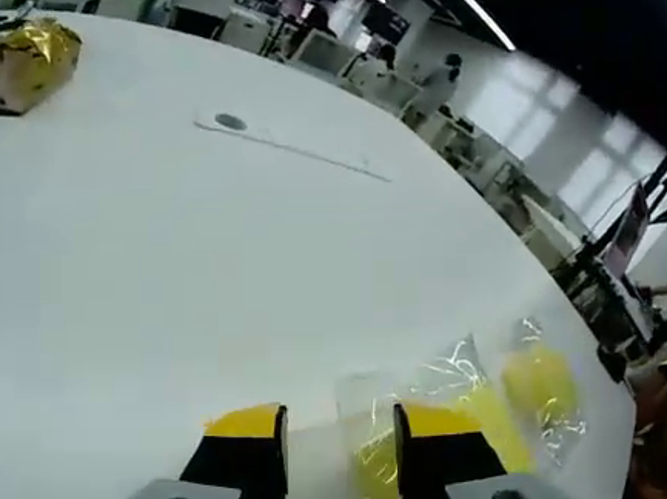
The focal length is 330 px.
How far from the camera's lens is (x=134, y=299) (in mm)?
145

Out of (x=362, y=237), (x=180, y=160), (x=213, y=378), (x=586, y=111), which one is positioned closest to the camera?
(x=213, y=378)

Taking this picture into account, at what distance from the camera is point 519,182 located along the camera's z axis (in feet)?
13.333

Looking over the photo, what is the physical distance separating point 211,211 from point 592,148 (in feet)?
16.463

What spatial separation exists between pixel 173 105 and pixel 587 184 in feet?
15.842

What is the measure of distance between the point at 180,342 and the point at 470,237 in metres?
0.461

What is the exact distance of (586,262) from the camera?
2.378 feet

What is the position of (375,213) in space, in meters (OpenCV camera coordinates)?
(0.047, -0.041, 0.366)

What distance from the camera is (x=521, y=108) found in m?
4.121

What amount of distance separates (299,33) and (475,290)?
2658 mm

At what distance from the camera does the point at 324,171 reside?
1.250 feet

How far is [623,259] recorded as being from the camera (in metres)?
0.674

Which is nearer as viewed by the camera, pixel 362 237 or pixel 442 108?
pixel 362 237

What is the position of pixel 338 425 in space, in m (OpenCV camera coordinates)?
(0.002, 0.092, 0.153)

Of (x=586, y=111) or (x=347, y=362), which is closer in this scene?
(x=347, y=362)

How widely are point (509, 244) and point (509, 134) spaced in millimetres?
4691

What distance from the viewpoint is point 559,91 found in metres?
3.637

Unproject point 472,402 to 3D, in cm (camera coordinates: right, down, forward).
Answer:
(7.4, 8.2, 14.9)

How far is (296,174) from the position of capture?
339 mm

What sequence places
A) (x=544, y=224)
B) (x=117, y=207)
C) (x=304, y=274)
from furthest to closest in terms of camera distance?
1. (x=544, y=224)
2. (x=304, y=274)
3. (x=117, y=207)

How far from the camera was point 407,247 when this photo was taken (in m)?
0.344

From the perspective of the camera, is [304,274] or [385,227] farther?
[385,227]

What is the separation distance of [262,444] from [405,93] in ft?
10.746
